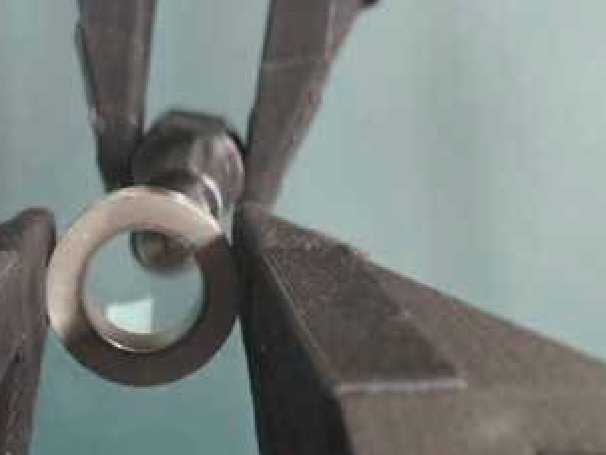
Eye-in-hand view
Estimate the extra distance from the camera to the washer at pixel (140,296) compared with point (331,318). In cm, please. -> 22.6 centimetres
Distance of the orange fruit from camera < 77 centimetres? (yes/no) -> I can't find the orange fruit in this picture.
